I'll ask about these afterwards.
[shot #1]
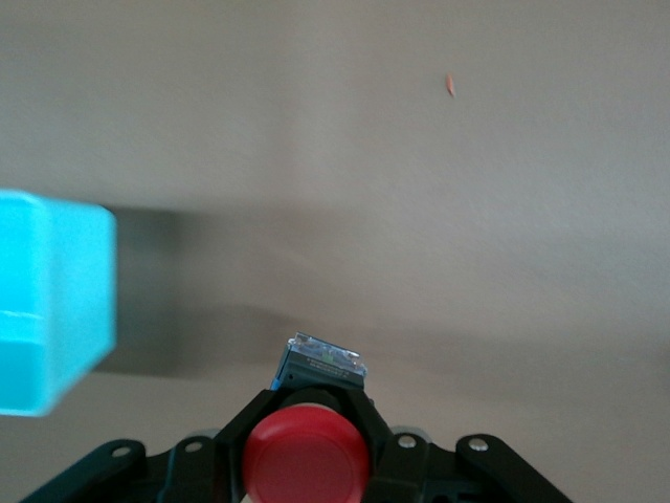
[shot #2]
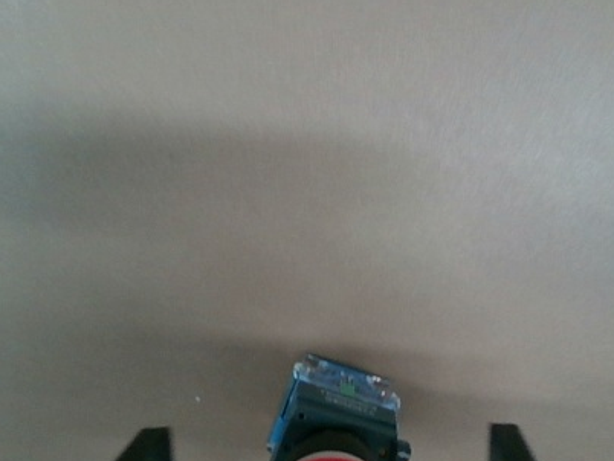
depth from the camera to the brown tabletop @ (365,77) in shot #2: 19.4 centimetres.
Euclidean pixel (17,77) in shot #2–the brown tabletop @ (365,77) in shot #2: 11.4 centimetres.
